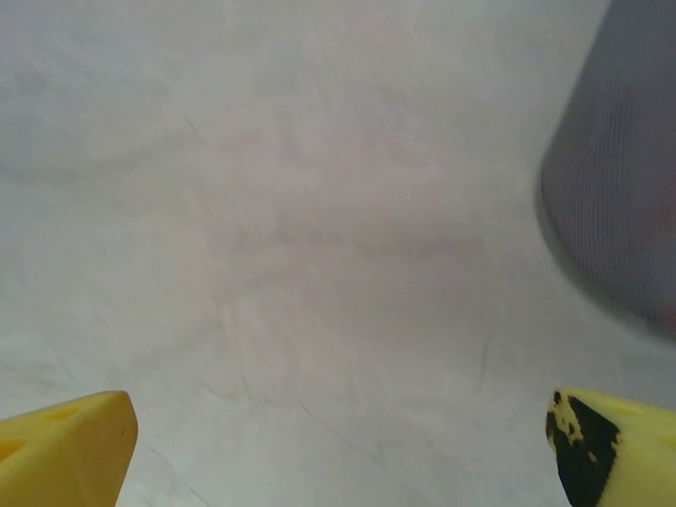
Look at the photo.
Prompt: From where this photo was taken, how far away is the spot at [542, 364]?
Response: 265 millimeters

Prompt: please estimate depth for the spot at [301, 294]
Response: 305 millimeters

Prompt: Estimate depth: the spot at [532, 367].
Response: 265 millimeters

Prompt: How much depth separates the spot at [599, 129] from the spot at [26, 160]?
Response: 120 millimeters

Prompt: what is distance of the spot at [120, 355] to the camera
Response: 302 millimeters

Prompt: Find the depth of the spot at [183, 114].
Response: 394 millimeters

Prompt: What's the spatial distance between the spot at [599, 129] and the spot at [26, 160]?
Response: 487 millimeters

